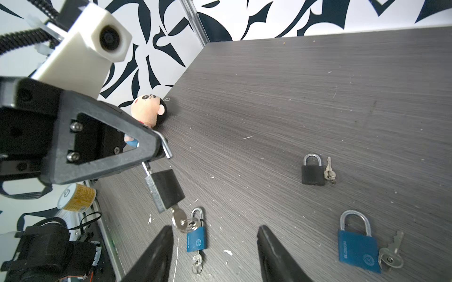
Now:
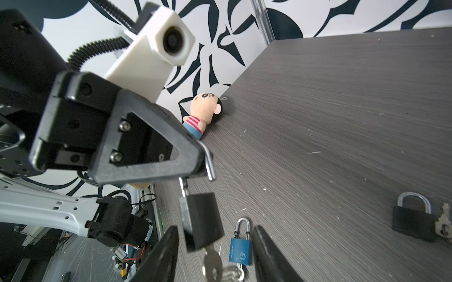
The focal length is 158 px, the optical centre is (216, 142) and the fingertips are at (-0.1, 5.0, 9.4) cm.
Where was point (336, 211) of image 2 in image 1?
[267, 180]
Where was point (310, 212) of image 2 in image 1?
[249, 186]
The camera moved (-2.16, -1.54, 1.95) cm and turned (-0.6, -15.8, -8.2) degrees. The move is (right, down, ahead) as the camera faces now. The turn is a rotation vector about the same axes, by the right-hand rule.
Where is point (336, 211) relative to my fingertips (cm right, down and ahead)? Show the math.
Same point in image 1: (267, 180)
Lens distortion: small
Without the rotation = (267, 180) rotated by (0.6, 15.8, 8.2) degrees = (314, 195)
Shift in x = 314 - 336 = -22 px
Pixels from centre = 314 - 216 = 98 px
Depth = (focal length * move right - pixels from centre * move ahead) / shift = (158 * (-2.16) - 98 * 1.95) / (-22) = (-341.28 - 191.1) / (-22) = -532.38 / (-22) = 24.2 cm
Right of the camera ≈ 18.5 cm
Down from the camera ≈ 9.8 cm
From the fingertips = (right, down, depth) - fingertips = (18.5, 9.8, 24.2) - (-0.1, 5.0, 9.4) = (18.6, 4.8, 14.8) cm
Between the fingers? no
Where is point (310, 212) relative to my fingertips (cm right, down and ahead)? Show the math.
Same point in image 1: (249, 186)
Lens distortion: small
Without the rotation = (249, 186) rotated by (0.6, 15.8, 8.2) degrees = (291, 196)
Shift in x = 291 - 310 = -19 px
Pixels from centre = 291 - 216 = 75 px
Depth = (focal length * move right - pixels from centre * move ahead) / shift = (158 * (-2.16) - 75 * 1.95) / (-19) = (-341.28 - 146.25) / (-19) = -487.53 / (-19) = 25.7 cm
Right of the camera ≈ 15.5 cm
Down from the camera ≈ 10.6 cm
From the fingertips = (right, down, depth) - fingertips = (15.5, 10.6, 25.7) - (-0.1, 5.0, 9.4) = (15.6, 5.6, 16.3) cm
Between the fingers? no
